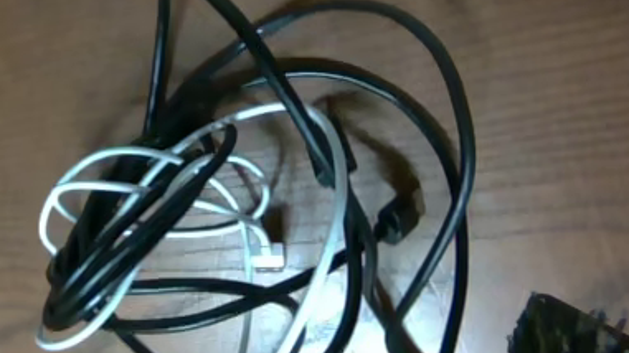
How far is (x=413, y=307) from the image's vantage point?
24.0 cm

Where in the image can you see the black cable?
[446,132]

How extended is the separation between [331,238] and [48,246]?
0.438 ft

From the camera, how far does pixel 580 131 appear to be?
0.22m

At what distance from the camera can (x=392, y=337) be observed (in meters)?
0.24

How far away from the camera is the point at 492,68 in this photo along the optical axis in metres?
0.21

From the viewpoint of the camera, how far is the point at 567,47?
0.21 meters

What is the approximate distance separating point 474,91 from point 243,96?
90 mm

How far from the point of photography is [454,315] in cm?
24.0

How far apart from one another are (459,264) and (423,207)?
1.14 inches

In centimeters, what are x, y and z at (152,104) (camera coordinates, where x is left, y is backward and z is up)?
(6.9, -22.2, 3.1)

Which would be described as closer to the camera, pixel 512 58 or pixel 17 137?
pixel 512 58

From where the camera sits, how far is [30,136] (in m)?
0.23

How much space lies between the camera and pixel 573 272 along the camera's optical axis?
0.23m

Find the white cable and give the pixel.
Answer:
(142, 174)

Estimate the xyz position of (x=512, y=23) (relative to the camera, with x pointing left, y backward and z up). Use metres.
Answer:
(-0.072, -0.208, 0.056)

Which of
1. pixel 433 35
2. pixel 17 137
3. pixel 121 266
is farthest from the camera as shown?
pixel 17 137

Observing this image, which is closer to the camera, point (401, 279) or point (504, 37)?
point (504, 37)

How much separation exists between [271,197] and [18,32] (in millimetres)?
136
